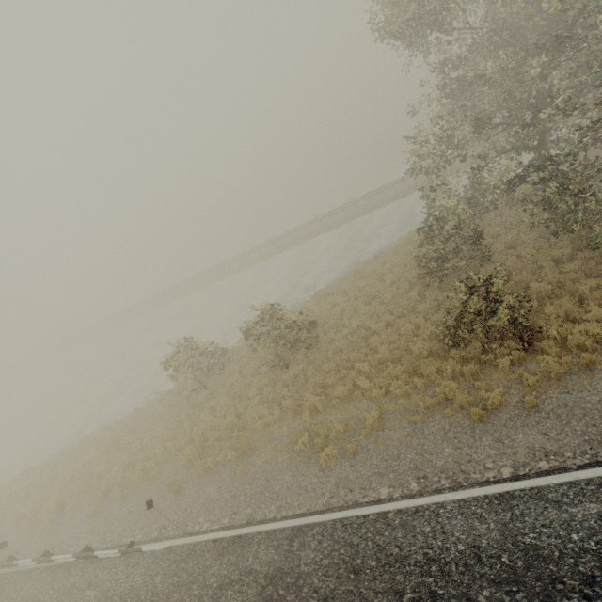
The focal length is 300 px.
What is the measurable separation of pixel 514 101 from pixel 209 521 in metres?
19.5

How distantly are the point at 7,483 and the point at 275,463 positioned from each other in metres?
18.3

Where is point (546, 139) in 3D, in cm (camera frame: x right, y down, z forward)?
(1064, -698, 1302)

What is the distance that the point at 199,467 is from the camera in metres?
11.6

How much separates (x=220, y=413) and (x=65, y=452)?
38.4 feet

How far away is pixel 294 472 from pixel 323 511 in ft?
5.62

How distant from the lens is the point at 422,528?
22.3 feet

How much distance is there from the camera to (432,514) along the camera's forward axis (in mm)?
6938

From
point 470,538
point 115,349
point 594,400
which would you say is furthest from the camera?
point 115,349

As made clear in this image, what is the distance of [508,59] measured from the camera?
39.1 feet

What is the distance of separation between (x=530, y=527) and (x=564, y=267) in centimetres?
997

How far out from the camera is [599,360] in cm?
815

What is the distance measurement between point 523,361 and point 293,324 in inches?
363

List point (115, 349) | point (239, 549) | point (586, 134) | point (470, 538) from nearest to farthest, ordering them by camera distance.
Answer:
1. point (470, 538)
2. point (239, 549)
3. point (586, 134)
4. point (115, 349)

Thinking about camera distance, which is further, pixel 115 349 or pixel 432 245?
pixel 115 349

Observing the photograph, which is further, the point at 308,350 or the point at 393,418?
the point at 308,350

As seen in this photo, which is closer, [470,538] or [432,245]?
[470,538]

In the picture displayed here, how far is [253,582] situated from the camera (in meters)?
7.46

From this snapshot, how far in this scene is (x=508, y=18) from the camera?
11.8 m
